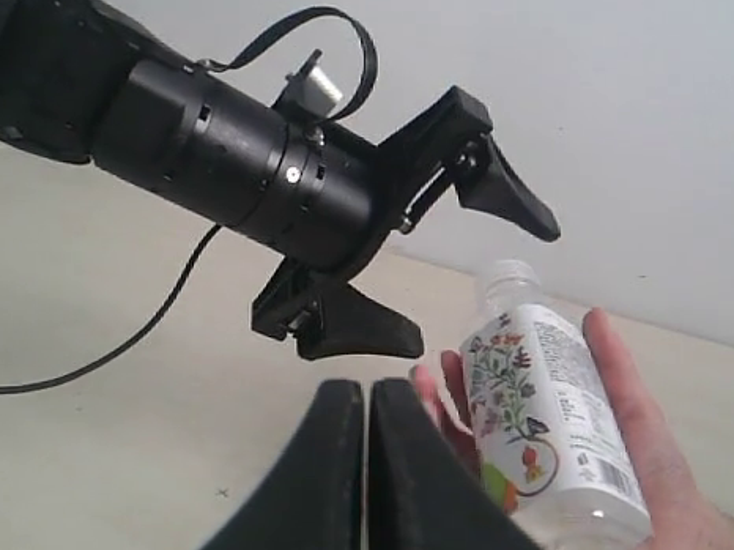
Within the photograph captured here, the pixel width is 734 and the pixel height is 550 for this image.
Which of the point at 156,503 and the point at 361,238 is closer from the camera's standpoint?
the point at 361,238

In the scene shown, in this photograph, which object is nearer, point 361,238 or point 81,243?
point 361,238

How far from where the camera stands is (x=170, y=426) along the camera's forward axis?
52.3 cm

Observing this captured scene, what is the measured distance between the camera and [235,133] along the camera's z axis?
0.305 meters

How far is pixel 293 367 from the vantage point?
1.941 ft

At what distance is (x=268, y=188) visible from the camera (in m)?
0.314

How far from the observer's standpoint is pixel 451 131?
0.324 m

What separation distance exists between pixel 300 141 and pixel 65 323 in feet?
1.229

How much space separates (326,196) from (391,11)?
0.407 meters

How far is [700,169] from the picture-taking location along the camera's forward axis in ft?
2.068

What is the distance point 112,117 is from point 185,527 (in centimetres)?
25.7

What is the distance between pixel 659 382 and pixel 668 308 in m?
0.100

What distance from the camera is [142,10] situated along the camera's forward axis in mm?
786

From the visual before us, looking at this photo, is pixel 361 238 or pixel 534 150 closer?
pixel 361 238

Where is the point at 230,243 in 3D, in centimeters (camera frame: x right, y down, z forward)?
(-13.5, -3.1, 76.6)

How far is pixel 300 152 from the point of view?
12.63 inches

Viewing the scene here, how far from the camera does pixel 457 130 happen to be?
12.73 inches

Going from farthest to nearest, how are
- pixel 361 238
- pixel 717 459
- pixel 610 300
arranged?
pixel 610 300, pixel 717 459, pixel 361 238

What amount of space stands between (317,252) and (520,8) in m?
0.388

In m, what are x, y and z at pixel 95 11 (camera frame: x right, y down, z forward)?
(-0.099, -0.096, 0.279)

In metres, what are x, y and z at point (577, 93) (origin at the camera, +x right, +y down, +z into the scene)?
(0.176, -0.152, 0.644)

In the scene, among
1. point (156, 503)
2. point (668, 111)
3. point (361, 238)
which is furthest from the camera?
point (668, 111)

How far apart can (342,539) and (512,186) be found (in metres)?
0.276
